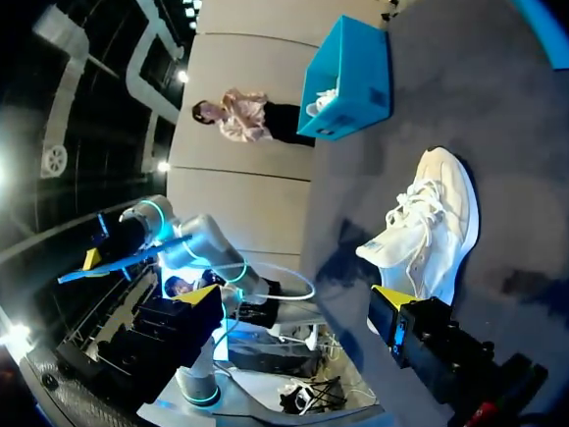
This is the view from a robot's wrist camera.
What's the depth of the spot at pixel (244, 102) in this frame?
About 1.473 meters.

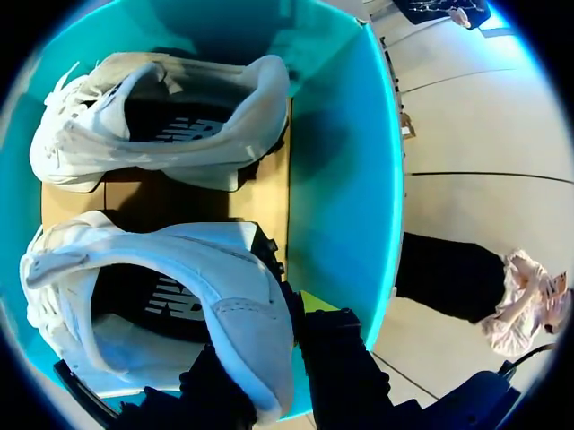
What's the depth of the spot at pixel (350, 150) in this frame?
About 0.115 meters.

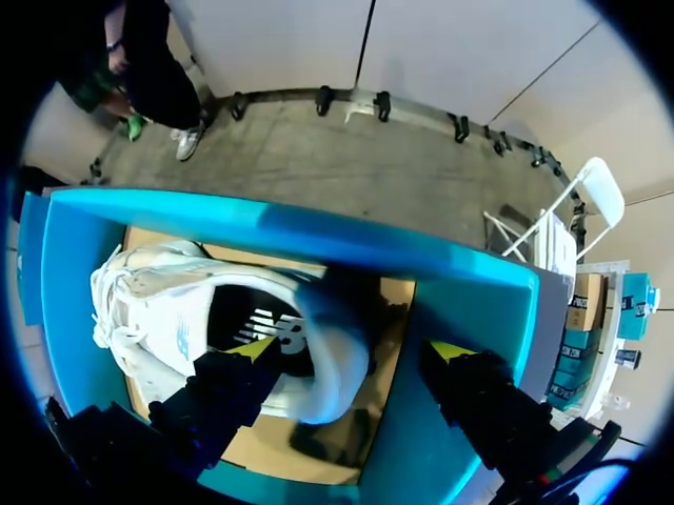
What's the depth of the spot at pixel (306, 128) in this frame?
About 1.015 meters.

